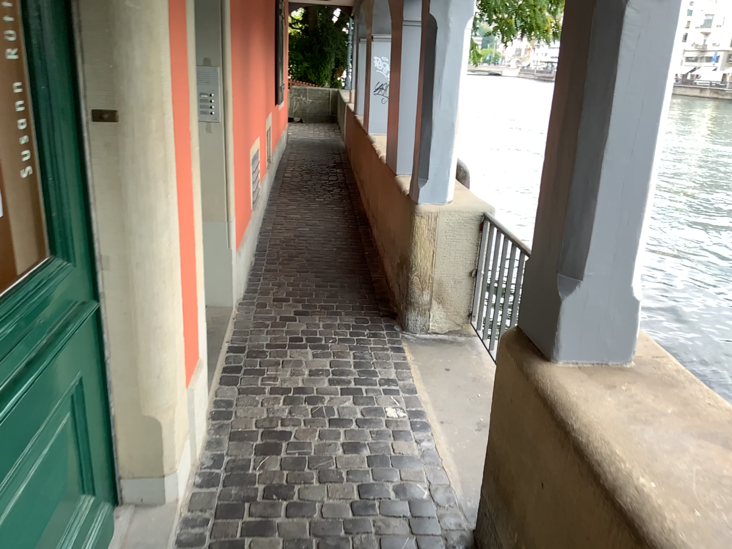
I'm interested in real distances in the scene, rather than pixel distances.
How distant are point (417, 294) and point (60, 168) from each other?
229cm

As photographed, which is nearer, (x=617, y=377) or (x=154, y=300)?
(x=617, y=377)

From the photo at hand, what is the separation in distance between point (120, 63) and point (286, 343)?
1.95 m

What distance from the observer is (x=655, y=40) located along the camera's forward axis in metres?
1.33

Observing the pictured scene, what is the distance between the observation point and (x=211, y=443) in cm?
239

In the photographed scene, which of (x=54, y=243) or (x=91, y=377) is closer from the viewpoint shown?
(x=54, y=243)

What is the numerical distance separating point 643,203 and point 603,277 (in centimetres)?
20

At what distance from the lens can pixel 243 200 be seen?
3.92m

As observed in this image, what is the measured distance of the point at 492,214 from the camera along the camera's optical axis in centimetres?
338

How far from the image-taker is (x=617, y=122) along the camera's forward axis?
4.54 ft

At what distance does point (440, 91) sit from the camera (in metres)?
3.12

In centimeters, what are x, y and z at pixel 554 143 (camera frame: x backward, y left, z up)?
(-152, -49, 33)

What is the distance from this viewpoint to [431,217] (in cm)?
332

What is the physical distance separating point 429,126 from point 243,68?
127 cm

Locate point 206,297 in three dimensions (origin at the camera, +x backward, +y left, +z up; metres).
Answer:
(-2.85, 0.72, -0.11)

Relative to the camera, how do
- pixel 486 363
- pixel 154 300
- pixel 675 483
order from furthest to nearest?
pixel 486 363 > pixel 154 300 > pixel 675 483

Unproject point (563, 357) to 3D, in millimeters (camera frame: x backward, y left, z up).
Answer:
(-1562, -523, -212)

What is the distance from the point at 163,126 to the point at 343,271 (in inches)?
111

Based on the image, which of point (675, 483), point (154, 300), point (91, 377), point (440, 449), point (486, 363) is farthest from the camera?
point (486, 363)

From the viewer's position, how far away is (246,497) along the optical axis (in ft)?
6.88

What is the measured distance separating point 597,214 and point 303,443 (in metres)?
1.50

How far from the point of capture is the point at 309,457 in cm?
234
